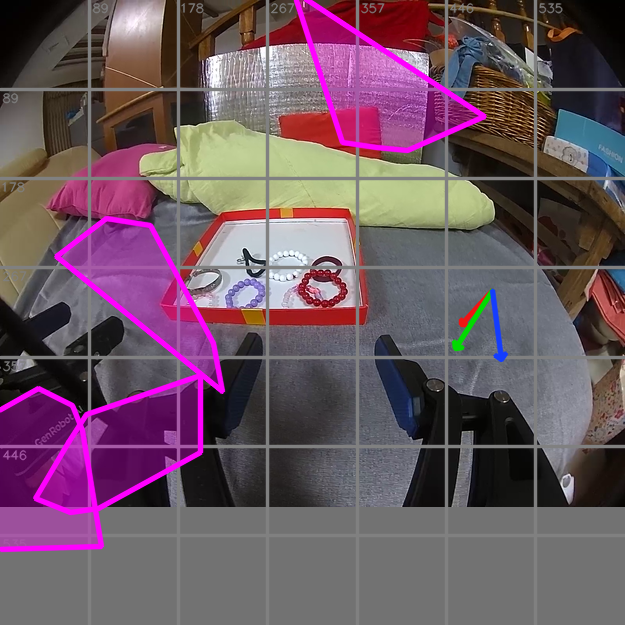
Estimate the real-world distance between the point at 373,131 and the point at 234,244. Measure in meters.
0.764 meters.

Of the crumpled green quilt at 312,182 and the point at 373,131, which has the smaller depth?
The crumpled green quilt at 312,182.

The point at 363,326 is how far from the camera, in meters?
0.271 meters.

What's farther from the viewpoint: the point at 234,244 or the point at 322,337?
The point at 234,244.

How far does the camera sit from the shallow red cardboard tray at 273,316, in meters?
0.266 meters.

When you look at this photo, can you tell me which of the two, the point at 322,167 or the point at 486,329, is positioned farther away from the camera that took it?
The point at 322,167.

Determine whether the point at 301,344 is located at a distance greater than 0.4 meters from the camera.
No.

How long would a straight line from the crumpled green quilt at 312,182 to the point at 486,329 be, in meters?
0.404 meters.

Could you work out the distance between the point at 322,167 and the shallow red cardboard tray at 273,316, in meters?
0.335 meters.

